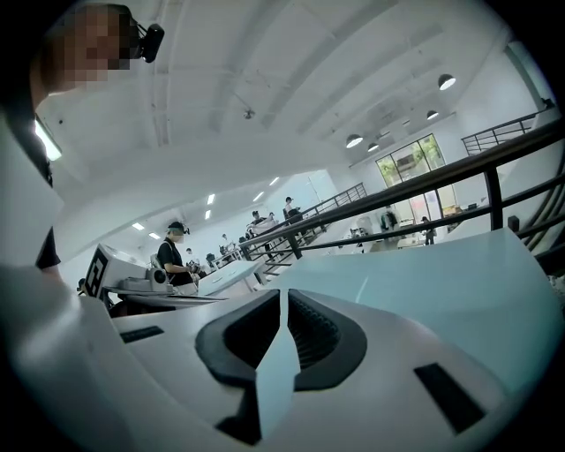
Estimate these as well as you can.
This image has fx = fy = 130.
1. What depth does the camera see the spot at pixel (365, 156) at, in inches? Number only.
225.2
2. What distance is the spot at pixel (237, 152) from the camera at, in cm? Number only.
295.8
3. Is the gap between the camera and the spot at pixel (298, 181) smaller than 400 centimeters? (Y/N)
N
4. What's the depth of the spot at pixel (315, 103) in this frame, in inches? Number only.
120.4
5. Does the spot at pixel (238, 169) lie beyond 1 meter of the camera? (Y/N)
Y
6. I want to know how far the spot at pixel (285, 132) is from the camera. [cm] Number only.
403.7
